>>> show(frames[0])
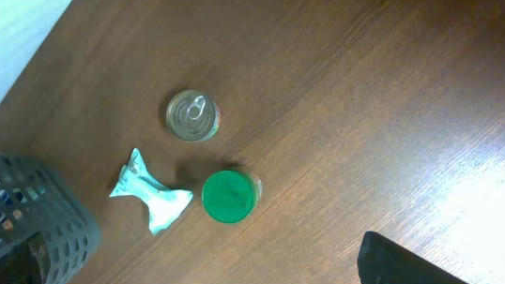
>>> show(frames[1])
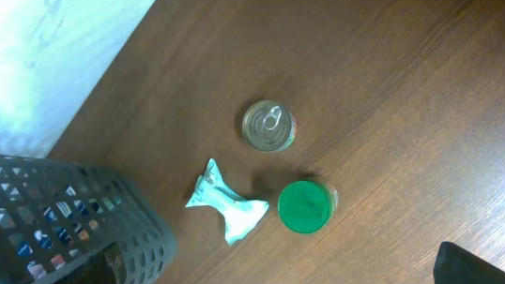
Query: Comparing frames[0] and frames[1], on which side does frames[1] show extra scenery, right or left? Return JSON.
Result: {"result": "left"}
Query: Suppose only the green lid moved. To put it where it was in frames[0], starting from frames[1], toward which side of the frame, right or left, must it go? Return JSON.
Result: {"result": "left"}
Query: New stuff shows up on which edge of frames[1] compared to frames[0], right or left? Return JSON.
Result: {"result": "left"}
